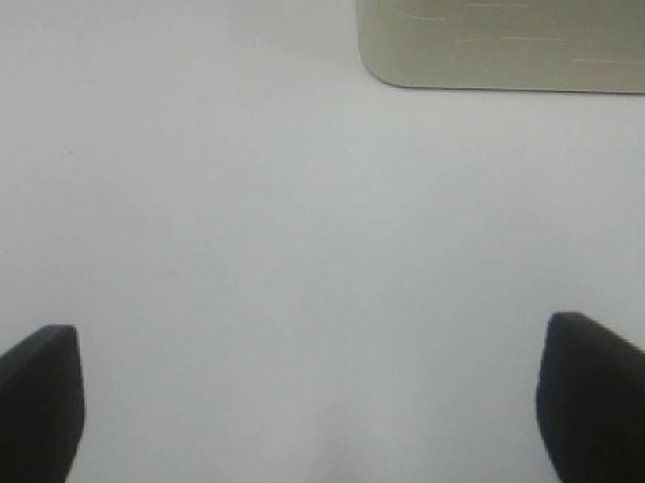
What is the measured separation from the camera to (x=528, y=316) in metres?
0.367

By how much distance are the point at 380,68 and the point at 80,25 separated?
20.5 centimetres

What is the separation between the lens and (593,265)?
15.11 inches

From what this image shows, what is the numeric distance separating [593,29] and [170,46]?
10.27 inches

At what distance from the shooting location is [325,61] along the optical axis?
45.2 cm

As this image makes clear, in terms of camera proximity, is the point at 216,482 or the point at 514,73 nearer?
the point at 216,482

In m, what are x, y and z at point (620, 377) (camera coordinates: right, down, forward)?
(0.040, 0.018, 0.097)

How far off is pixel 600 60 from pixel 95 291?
12.38 inches

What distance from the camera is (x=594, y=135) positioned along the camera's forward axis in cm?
43.1

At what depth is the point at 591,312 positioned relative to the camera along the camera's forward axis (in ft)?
1.214

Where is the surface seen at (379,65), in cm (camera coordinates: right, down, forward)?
(3.6, -11.1, 42.8)

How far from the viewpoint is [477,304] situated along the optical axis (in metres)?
0.368

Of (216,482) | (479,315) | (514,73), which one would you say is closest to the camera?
(216,482)

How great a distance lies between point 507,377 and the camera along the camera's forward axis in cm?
34.9

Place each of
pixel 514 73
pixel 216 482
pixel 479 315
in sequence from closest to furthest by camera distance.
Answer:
pixel 216 482, pixel 479 315, pixel 514 73

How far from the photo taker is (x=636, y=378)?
0.314 ft

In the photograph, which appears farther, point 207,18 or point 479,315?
point 207,18

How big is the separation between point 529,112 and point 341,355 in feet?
0.670

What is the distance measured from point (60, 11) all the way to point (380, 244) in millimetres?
275

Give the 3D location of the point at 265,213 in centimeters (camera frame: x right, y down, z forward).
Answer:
(-3.2, -1.6, 38.9)

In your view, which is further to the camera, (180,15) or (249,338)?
(180,15)

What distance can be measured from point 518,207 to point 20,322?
276 mm

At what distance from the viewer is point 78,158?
40.1 cm
